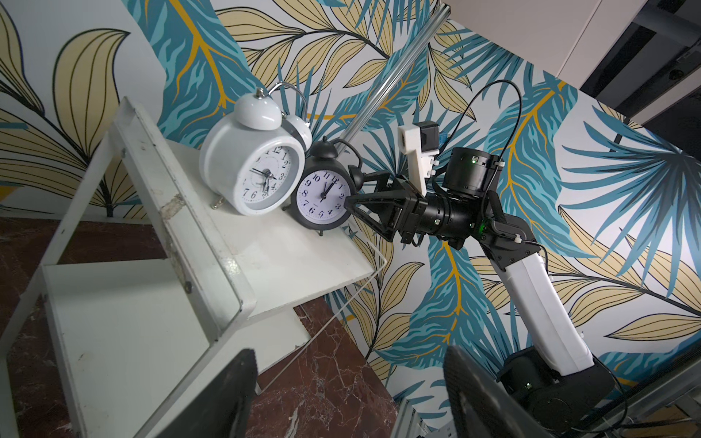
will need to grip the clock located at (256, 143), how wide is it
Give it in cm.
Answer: About 8.8 cm
